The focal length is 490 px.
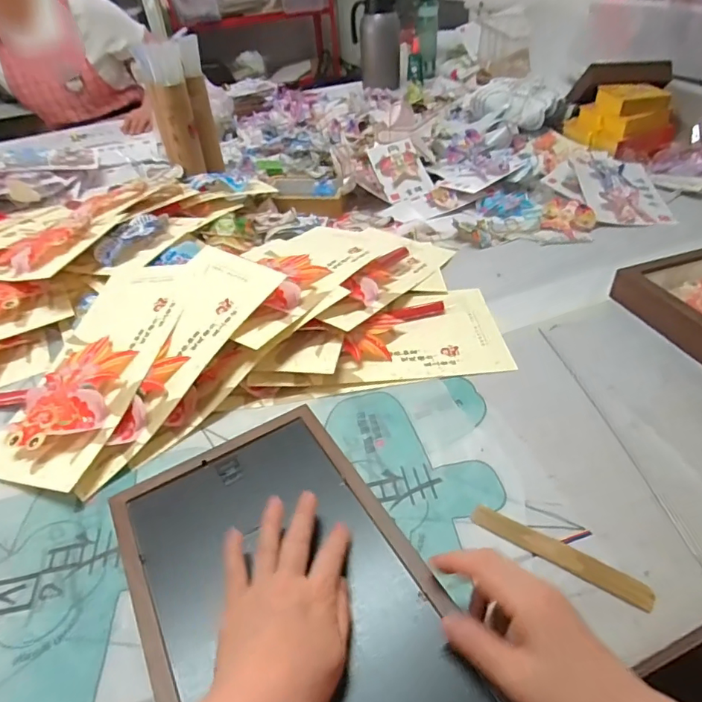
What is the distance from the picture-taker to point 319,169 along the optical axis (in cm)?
109.4

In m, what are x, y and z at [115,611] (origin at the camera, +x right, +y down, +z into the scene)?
(-0.195, 0.215, 0.401)

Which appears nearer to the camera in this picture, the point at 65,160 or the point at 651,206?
the point at 651,206

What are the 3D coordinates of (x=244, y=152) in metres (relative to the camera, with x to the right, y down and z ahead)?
(-0.272, -0.505, 1.237)

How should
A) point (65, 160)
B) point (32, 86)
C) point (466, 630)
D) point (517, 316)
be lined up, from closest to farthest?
point (466, 630)
point (517, 316)
point (65, 160)
point (32, 86)

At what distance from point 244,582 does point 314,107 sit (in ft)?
4.134

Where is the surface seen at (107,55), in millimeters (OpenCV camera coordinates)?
(-777, -944, 1554)

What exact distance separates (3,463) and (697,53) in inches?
58.36

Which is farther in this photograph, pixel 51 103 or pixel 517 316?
pixel 51 103

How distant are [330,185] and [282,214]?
5.04 inches

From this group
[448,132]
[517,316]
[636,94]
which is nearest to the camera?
[517,316]

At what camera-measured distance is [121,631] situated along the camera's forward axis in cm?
38.9

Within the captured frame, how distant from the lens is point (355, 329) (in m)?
0.626

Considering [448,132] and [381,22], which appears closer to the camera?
[448,132]

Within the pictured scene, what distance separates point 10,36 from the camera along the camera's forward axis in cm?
149.6

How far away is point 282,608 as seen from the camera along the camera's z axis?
1.027ft

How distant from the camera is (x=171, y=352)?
0.572 m

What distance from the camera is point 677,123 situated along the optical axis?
113.3 cm

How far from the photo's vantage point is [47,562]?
1.455ft

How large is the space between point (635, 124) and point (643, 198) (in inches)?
9.70

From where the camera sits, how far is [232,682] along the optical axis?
10.71 inches

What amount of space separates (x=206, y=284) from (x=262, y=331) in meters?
0.124

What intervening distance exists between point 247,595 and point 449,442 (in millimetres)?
260
